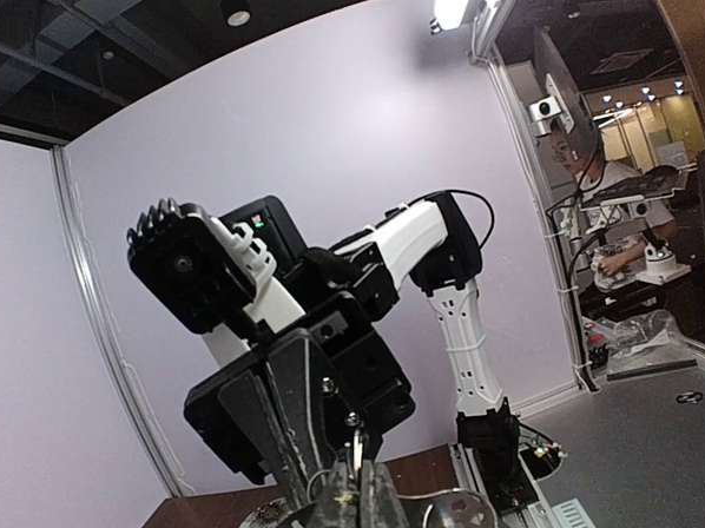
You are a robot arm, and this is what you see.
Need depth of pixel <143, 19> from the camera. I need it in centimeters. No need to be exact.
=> Somewhere near 212 cm.
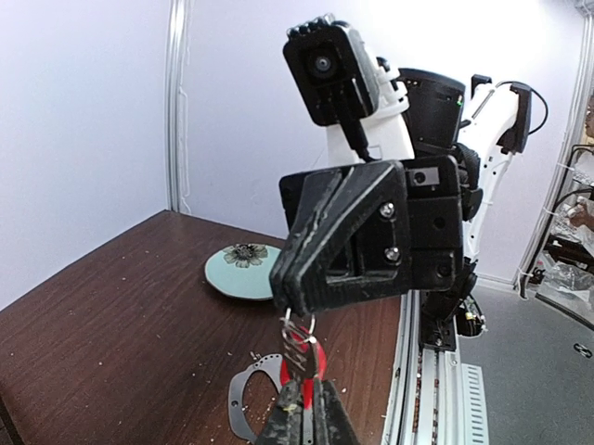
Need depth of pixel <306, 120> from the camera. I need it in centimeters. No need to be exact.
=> Somewhere near 72 cm.
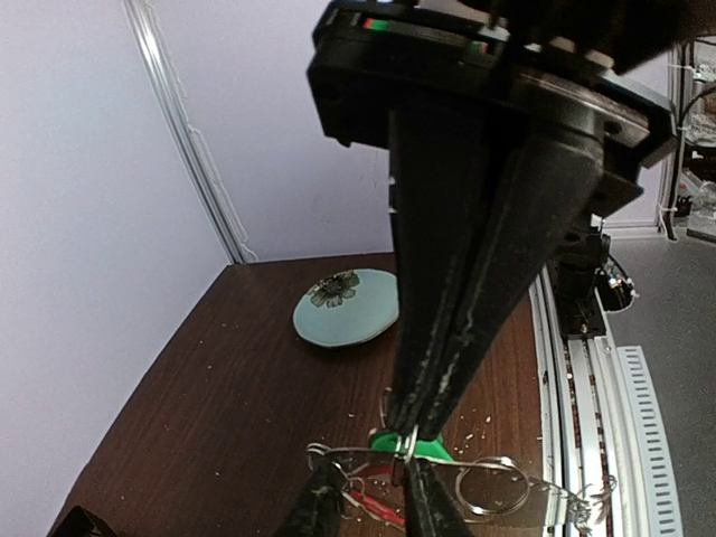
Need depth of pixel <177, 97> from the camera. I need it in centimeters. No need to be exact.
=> Somewhere near 72 cm.
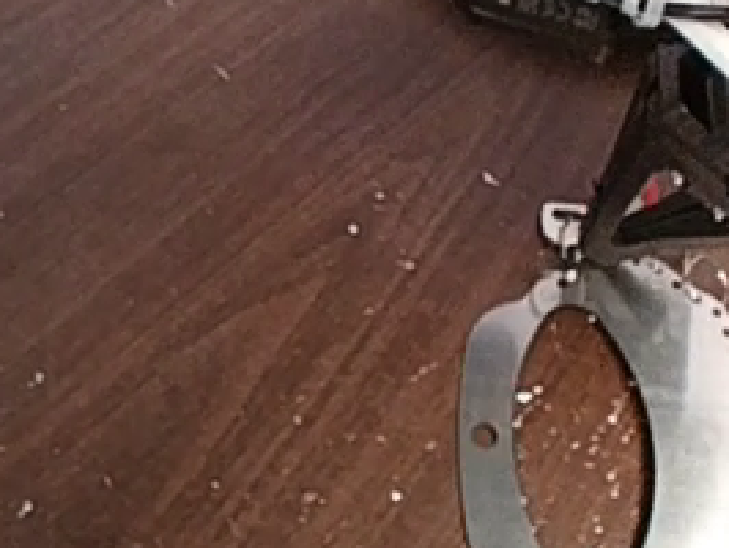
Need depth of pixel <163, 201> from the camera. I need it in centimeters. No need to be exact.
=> Somewhere near 35 cm.
